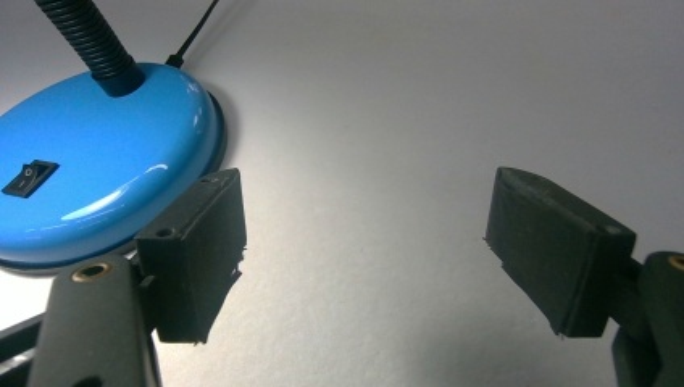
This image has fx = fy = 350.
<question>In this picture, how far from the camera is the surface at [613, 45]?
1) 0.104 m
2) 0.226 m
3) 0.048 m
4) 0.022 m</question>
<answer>2</answer>
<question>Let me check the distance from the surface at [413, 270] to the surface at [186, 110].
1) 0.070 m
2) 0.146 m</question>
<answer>2</answer>
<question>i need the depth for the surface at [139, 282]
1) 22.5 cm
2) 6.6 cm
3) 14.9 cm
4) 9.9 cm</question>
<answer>2</answer>
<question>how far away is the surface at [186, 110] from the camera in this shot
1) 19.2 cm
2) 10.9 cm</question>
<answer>1</answer>
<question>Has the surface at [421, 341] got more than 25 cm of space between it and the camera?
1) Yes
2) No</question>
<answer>2</answer>
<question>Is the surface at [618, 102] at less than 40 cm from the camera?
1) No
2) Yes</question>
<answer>2</answer>
